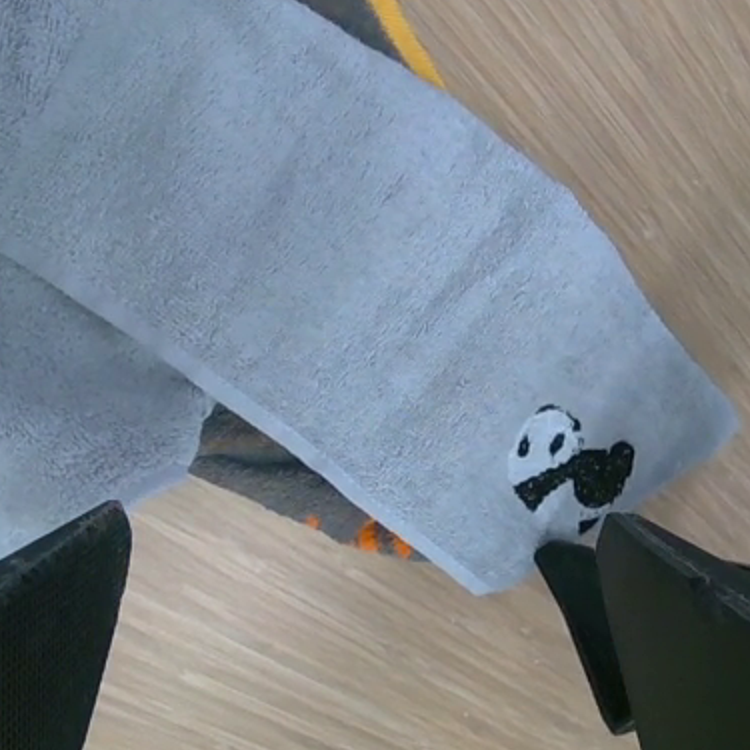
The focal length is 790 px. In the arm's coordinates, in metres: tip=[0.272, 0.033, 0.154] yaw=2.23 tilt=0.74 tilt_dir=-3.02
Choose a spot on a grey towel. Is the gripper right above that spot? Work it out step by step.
Grey towel: pixel (77, 197)
Where the gripper would land: (215, 393)
Gap right in the image ≈ -0.036 m
Gap up in the image ≈ 0.061 m
Image right, in the arm's axes = (cos(yaw), sin(yaw)) = (cos(2.23), sin(2.23)) = (-0.612, 0.790)
Image up, in the arm's axes = (-sin(yaw), cos(yaw)) = (-0.790, -0.612)
Move = gap right × image right + gap up × image up = -0.036 × (-0.612, 0.790) + 0.061 × (-0.790, -0.612) = (-0.026, -0.066) m
New position = tip + move = (0.272, 0.033) + (-0.026, -0.066) = (0.246, -0.033) m
Length of the move = √((-0.026)² + (-0.066)²) = 0.071 m
Lined up (within 0.02 m)? 0.071 ≥ 0.02, so no
